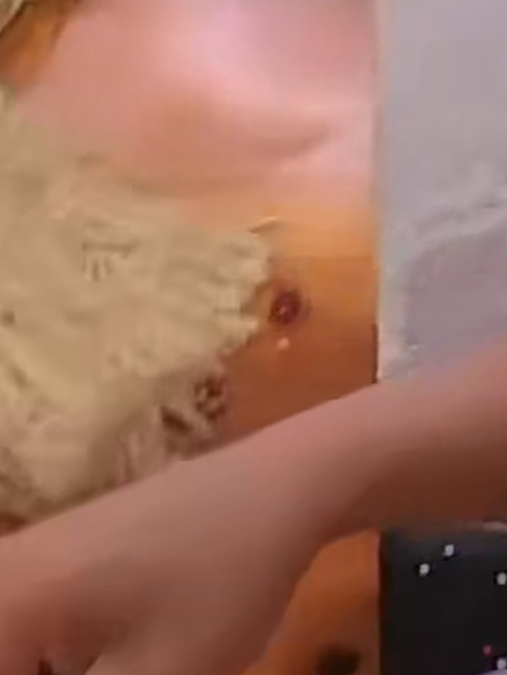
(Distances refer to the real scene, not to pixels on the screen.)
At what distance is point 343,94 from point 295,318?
897 millimetres

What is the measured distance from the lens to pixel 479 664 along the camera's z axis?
0.62 metres

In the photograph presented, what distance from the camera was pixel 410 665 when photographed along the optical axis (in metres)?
0.63

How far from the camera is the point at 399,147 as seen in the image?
1287mm

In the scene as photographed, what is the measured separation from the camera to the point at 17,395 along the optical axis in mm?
414

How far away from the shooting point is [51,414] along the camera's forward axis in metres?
0.41

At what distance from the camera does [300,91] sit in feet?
4.25

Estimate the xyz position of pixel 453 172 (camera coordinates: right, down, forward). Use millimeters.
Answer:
(231, -190, 1284)

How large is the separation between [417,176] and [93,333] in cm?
91.2

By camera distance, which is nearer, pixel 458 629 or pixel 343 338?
pixel 343 338

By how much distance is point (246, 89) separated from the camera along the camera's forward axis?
1.28m

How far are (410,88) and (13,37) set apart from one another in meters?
0.83

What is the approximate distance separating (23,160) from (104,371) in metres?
0.09

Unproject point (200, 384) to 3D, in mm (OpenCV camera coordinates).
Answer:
(-20, 18, 423)

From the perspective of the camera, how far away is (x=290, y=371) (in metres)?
0.43

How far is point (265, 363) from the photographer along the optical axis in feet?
1.42

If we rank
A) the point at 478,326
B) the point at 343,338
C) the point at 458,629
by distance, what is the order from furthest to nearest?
the point at 478,326, the point at 458,629, the point at 343,338

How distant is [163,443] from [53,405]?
42mm

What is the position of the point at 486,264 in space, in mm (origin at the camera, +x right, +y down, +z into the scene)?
(262, -82, 1242)

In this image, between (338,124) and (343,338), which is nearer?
(343,338)

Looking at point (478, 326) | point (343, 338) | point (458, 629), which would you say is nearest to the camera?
point (343, 338)

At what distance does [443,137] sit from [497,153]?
0.07 metres
